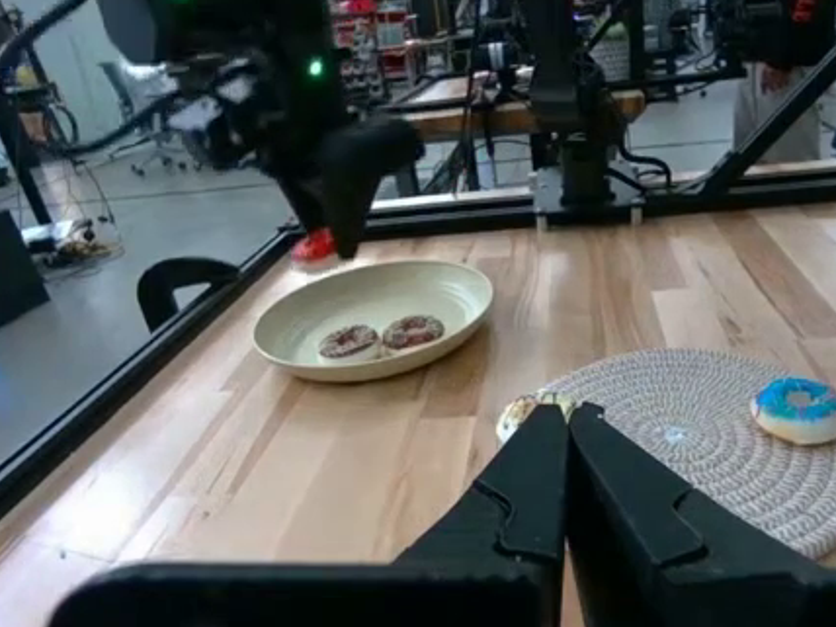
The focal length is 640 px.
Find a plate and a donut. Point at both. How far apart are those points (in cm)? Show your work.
Plate: at (377, 293), depth ≈ 61.1 cm
Donut: at (803, 415), depth ≈ 34.7 cm
Difference across the image ≈ 30.2 cm
Depth difference = 61.1 - 34.7 = 26.4 cm
Distance = sqrt(difference across the image^2 + depth difference^2) = sqrt(30.2^2 + 26.4^2) = 40.1 cm
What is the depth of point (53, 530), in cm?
36.5
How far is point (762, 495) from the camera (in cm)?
32.9
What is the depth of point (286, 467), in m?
0.396
